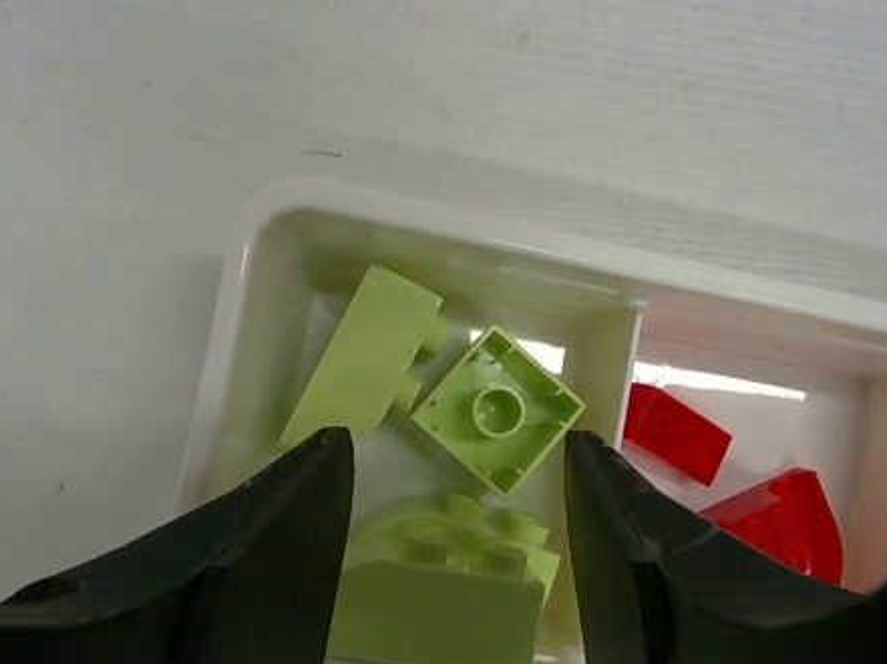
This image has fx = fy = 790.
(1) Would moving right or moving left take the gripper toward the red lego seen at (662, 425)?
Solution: right
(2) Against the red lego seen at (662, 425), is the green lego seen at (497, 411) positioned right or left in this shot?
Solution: left
